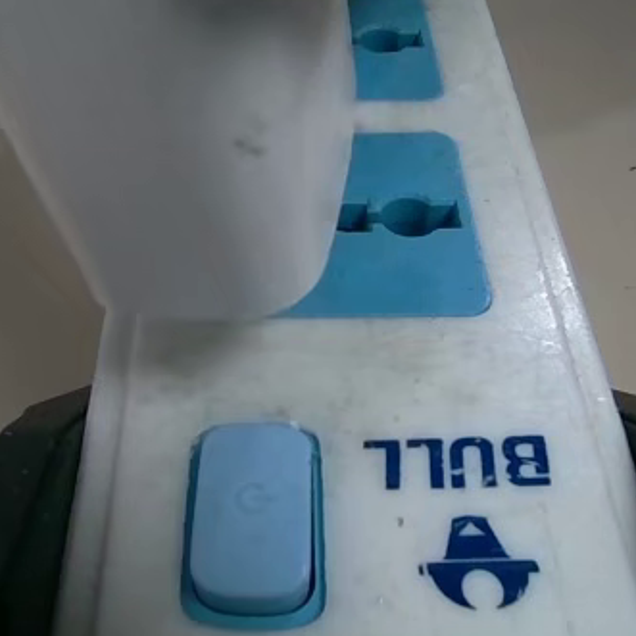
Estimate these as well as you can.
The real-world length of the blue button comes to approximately 1.8 cm.
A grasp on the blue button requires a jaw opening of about 1.1 cm.
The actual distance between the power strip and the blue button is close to 2.1 cm.
